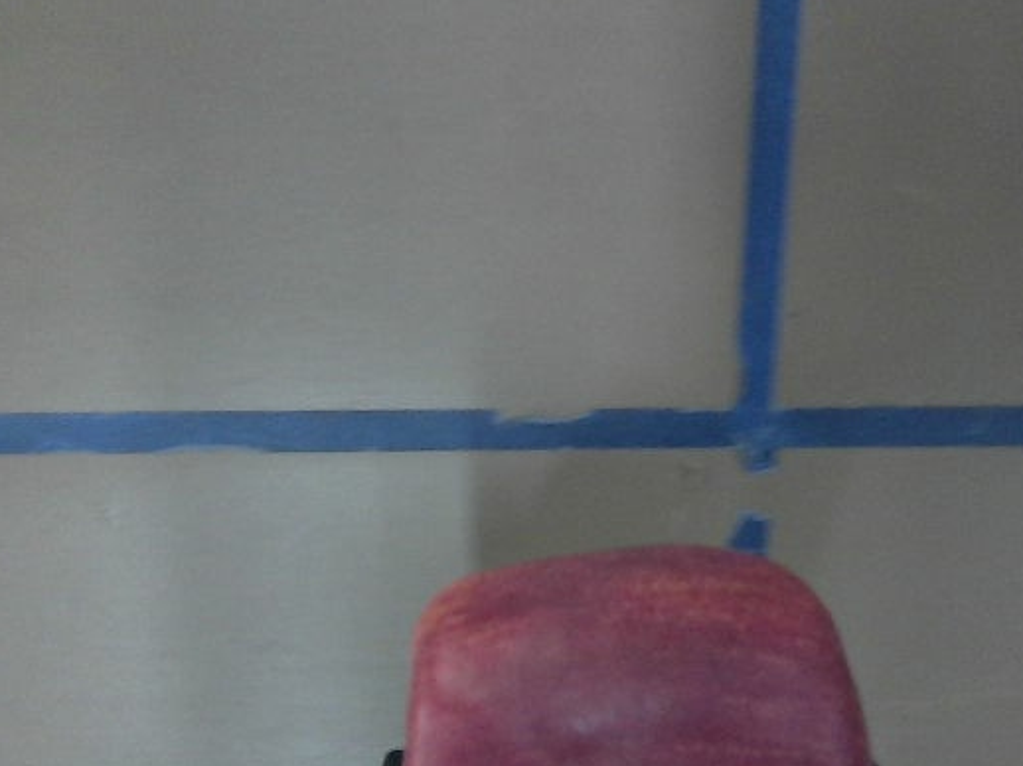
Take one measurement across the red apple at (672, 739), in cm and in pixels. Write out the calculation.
Physical span ≈ 7.1 cm
Endpoints: (407, 739), (865, 739)
Apparent span = 865 − 407 = 458 px
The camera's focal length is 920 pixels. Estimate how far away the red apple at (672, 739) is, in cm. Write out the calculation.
Distance = focal length × physical span ÷ apparent span = 920 × 7.1 ÷ 458 = 14.3 cm
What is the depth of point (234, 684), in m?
0.23
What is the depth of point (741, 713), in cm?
13.9
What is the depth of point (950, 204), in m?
0.22
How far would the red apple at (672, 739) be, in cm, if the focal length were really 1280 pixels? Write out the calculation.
Distance = focal length × physical span ÷ apparent span = 1280 × 7.1 ÷ 458 = 19.8 cm
